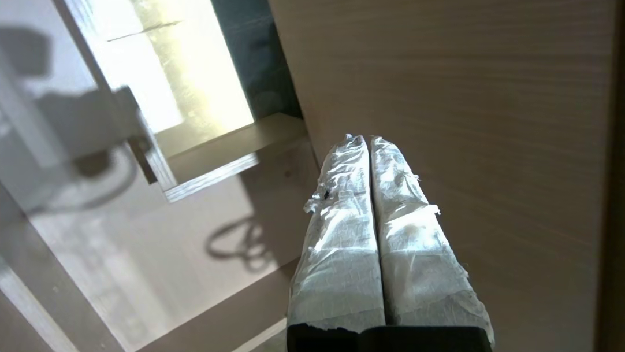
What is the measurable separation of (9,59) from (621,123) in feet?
1.957

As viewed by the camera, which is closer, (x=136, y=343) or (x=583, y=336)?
(x=583, y=336)

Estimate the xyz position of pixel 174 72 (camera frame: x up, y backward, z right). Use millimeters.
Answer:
(151, -557, -202)

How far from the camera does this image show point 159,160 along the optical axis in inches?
17.63

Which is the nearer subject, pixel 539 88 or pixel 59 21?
pixel 539 88

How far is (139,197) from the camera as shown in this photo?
22.48 inches

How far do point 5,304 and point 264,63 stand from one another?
461 millimetres

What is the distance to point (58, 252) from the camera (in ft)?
1.776

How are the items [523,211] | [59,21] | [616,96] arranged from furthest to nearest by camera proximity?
[59,21], [523,211], [616,96]

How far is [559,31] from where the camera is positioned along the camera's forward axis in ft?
0.528

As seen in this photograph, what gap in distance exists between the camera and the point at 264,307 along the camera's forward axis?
63.6 cm

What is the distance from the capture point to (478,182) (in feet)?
0.810

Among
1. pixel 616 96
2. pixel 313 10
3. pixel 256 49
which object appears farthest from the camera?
pixel 256 49

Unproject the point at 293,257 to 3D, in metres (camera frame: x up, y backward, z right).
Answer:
(-0.155, -0.718, -0.035)

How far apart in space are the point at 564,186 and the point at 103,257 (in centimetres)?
59.3

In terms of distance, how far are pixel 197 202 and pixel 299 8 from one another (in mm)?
374

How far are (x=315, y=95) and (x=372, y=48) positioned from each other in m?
0.125

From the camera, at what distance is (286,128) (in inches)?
22.16

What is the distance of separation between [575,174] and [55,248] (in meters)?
0.614

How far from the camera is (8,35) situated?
45.8cm

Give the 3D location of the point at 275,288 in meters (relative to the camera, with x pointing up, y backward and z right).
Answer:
(-0.198, -0.667, -0.065)

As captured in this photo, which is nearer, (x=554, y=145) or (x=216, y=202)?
(x=554, y=145)

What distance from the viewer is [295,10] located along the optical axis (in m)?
0.350
